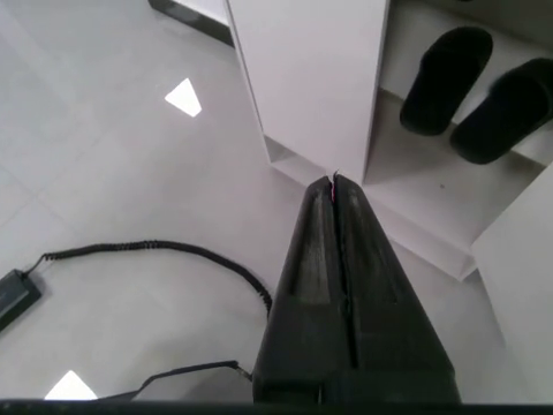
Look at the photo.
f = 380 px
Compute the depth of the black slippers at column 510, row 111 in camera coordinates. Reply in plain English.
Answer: From the lens, the black slippers at column 510, row 111 are about 55.3 centimetres away.
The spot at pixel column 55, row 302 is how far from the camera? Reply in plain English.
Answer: The photo places the spot at pixel column 55, row 302 at a depth of 96.1 centimetres.
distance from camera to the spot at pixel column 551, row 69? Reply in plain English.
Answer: Measured from the camera, the spot at pixel column 551, row 69 is 54.0 centimetres away.
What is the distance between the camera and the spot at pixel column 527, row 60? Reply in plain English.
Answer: The spot at pixel column 527, row 60 sits 59.0 centimetres from the camera.
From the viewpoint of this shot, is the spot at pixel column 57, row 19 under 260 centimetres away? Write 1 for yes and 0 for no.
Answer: 1
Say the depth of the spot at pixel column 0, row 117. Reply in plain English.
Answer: The camera is separated from the spot at pixel column 0, row 117 by 123.5 centimetres.
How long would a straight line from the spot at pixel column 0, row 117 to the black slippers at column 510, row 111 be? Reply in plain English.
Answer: The actual distance between the spot at pixel column 0, row 117 and the black slippers at column 510, row 111 is close to 140.5 centimetres.
